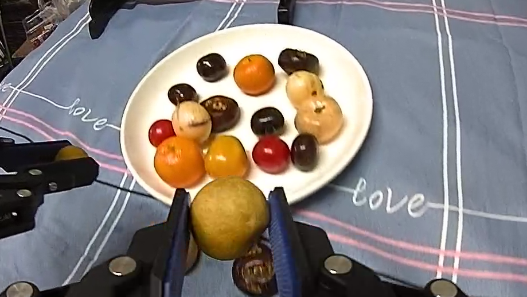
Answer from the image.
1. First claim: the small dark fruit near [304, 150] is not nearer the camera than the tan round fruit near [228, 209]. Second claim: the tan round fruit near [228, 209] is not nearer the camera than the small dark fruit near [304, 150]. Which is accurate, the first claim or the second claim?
the first claim
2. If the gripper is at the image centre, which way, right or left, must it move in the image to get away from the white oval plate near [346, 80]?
left
